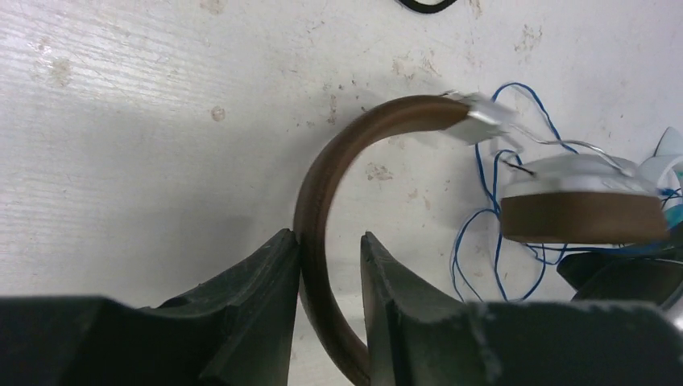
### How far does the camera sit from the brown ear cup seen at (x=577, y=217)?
17.9 centimetres.

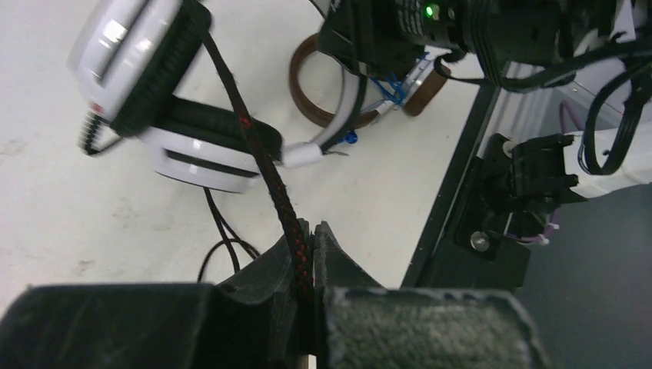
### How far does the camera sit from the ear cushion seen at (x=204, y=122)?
22.2 centimetres.

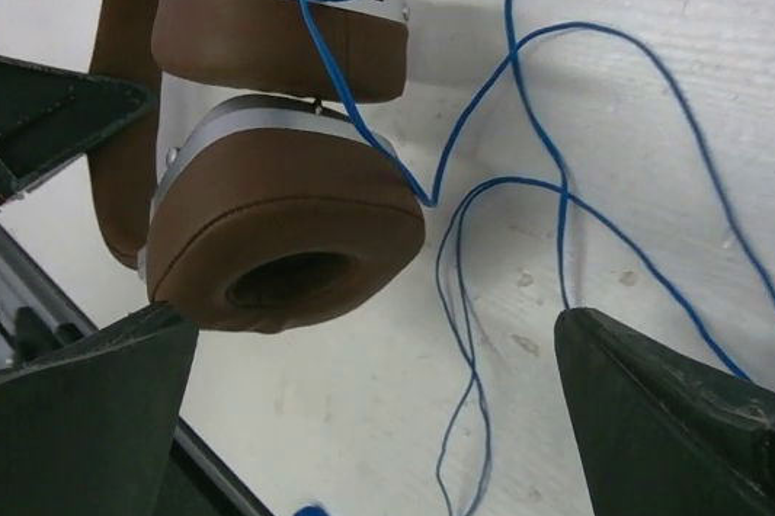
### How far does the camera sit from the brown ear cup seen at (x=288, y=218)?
15.0 centimetres.

